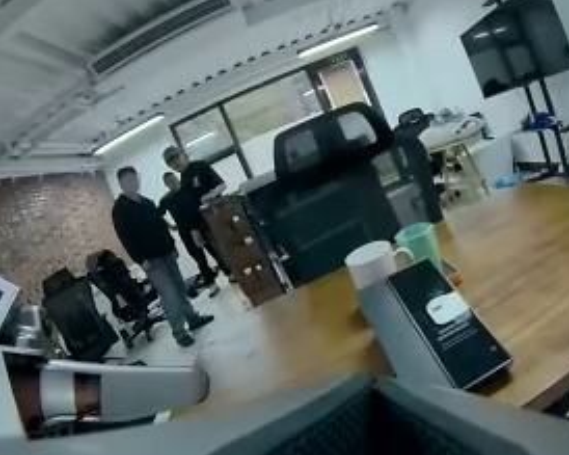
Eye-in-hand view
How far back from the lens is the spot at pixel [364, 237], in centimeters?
It's roughly 84 cm from the lens.
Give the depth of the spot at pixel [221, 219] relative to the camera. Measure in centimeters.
Around 213 cm.
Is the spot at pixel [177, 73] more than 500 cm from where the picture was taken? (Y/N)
N.
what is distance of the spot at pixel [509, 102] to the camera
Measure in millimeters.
Roughly 2290 mm from the viewpoint.
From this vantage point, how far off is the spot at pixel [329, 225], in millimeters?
It's about 850 mm away.
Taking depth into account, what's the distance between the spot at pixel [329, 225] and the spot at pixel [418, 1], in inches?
About 155 in apart.
